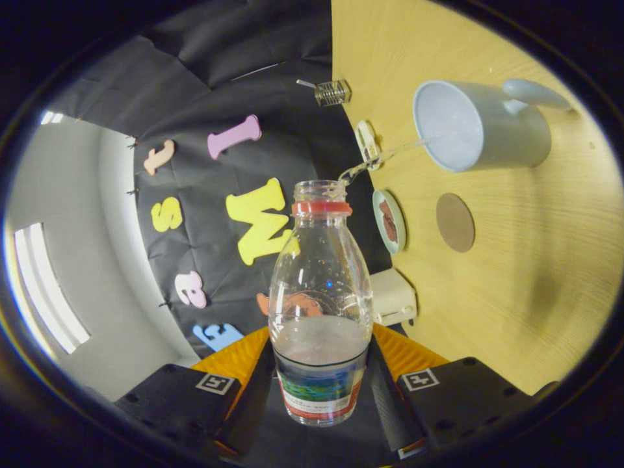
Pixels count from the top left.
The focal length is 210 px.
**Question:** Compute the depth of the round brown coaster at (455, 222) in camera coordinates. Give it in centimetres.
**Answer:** 24.5

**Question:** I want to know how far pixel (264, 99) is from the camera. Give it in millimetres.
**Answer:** 797

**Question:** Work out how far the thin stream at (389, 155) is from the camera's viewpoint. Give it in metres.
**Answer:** 0.430

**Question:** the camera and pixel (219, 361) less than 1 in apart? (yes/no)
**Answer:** no

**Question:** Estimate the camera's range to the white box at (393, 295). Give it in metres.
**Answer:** 0.501

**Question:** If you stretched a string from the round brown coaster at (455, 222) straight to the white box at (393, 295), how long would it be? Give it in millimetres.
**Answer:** 326

